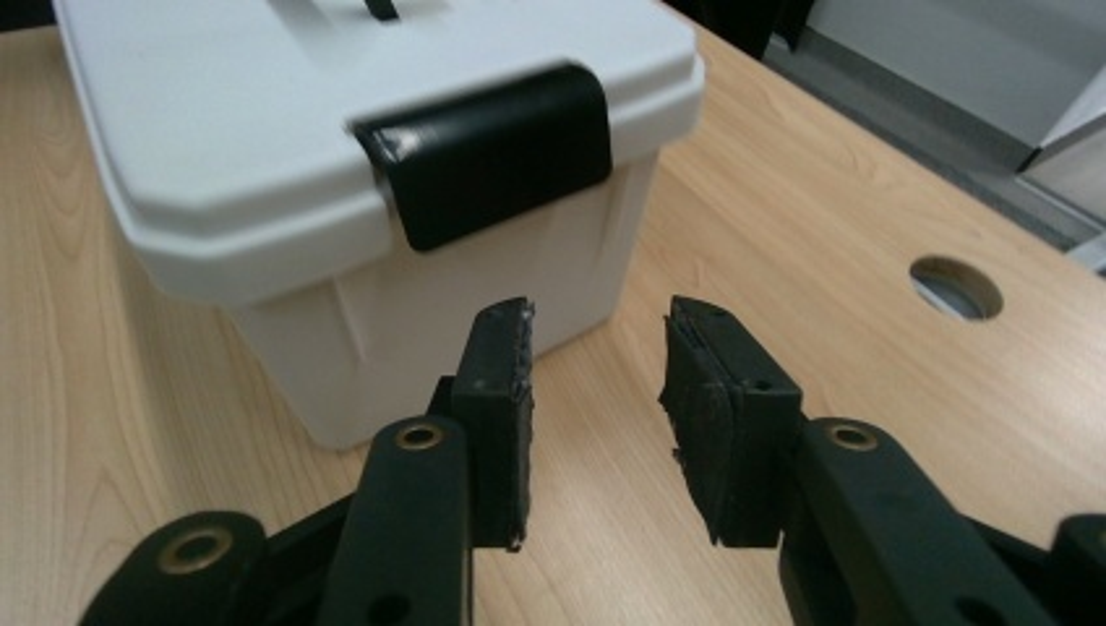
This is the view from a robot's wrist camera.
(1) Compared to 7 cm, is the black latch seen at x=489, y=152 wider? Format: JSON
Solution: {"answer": false}
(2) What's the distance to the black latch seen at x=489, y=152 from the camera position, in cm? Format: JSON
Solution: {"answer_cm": 15.0}
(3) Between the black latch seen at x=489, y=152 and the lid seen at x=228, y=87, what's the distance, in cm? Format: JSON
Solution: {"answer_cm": 7.3}
